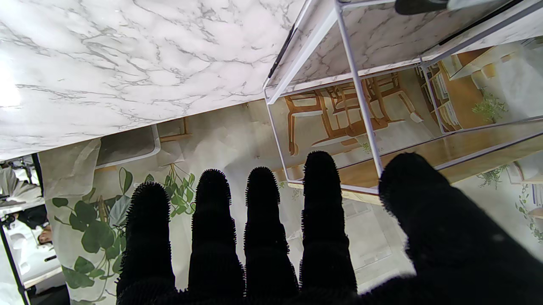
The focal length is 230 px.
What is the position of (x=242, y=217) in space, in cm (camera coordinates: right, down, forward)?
(-7.2, 19.2, 70.4)

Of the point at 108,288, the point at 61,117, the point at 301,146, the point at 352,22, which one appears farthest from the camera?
the point at 301,146

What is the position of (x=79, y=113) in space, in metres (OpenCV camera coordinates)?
(-0.251, -0.056, 0.309)

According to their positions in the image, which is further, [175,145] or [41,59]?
[175,145]

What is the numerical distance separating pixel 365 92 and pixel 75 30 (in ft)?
3.112

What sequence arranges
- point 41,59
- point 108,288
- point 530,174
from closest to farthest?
point 41,59, point 108,288, point 530,174

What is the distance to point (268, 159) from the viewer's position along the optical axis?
2.567 feet

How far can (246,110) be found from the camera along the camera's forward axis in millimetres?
779

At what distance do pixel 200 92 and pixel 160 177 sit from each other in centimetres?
39.8

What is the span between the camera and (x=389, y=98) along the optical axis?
3.135 feet

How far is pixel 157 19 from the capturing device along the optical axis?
177 mm

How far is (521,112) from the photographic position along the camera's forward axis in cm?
102.4

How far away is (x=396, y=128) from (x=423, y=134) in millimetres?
110

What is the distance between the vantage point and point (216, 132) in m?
0.734

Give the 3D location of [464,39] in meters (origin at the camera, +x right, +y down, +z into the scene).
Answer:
(0.400, -0.233, 0.460)

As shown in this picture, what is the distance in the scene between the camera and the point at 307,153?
82.6 cm

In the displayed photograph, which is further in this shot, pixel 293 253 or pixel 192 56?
pixel 293 253

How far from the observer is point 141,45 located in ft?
0.674

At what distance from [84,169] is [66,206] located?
0.100 meters

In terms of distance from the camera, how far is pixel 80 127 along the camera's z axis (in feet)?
1.195

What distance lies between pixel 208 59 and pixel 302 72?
0.604 ft

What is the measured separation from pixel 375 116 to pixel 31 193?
10.666ft

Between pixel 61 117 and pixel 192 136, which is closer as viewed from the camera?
pixel 61 117
